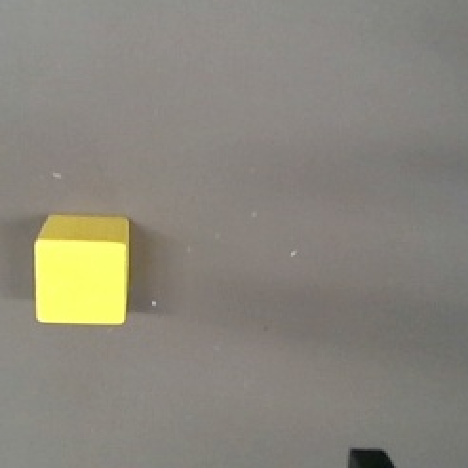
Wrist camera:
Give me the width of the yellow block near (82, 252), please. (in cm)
Around 5.0 cm, I'd say.
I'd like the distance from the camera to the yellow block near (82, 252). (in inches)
The yellow block near (82, 252) sits about 16.0 in away.
